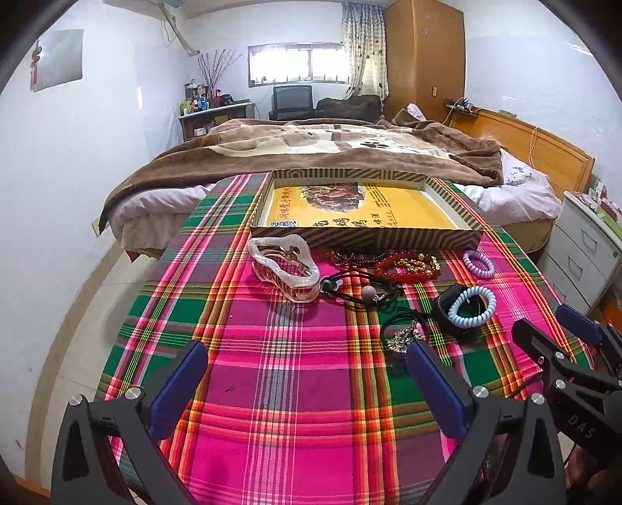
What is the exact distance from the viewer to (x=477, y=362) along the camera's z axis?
0.17 metres

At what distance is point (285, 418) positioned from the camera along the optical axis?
0.486 ft

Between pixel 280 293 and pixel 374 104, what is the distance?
2616 millimetres

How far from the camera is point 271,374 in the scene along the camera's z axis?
0.17 meters

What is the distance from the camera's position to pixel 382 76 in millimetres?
1870

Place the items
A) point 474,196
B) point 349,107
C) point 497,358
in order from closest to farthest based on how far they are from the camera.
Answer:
point 497,358
point 474,196
point 349,107

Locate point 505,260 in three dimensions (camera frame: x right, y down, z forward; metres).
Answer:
(0.308, -0.018, 0.278)

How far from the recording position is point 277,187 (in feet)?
1.50

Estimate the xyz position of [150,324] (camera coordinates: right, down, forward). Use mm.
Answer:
(-167, 55, 208)

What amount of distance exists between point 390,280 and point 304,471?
197mm

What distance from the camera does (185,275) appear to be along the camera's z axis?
10.43 inches

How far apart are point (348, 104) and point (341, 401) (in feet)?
8.62

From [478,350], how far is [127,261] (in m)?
1.61

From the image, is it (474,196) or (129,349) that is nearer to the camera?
(129,349)

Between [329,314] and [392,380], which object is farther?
[329,314]

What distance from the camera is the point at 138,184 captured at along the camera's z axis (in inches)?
21.07

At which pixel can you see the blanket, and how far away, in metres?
(311, 152), 0.823 metres

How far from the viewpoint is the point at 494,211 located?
618 millimetres
